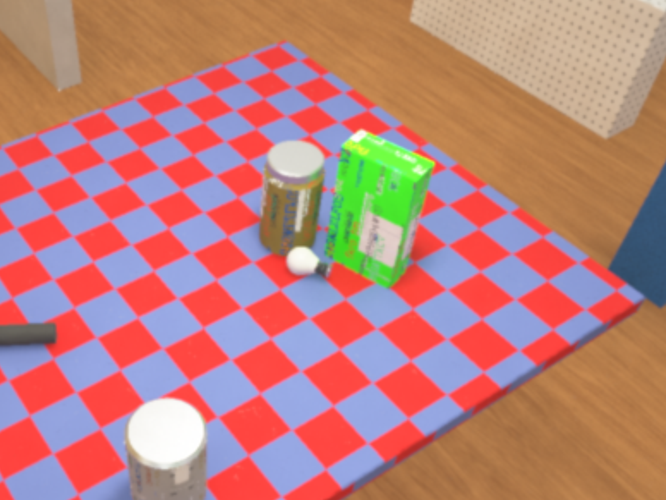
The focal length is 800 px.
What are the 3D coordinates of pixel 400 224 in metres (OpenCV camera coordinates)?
(0.071, -0.027, 0.925)

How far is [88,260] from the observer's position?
38.24 inches

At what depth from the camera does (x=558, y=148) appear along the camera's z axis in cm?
251.9

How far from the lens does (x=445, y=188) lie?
1146mm

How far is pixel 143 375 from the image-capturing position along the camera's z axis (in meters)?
0.857

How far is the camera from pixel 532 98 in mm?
2695

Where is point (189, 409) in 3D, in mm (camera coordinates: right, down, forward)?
(-128, 143, 705)

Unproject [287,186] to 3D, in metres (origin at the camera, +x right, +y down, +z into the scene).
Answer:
(-0.054, -0.072, 0.936)

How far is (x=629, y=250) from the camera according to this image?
2089 millimetres

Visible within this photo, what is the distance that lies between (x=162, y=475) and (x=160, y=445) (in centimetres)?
2.5

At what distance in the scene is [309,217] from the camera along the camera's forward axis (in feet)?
3.201

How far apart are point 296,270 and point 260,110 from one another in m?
0.354

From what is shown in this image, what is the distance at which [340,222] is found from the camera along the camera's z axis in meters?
0.977

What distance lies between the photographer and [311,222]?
38.81 inches
